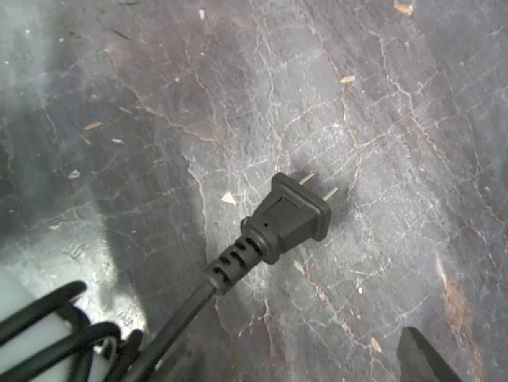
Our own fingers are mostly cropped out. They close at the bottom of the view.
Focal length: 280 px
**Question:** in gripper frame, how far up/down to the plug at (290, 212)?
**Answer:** up: 1.3 in

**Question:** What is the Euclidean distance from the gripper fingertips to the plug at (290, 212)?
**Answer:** 1.9 in

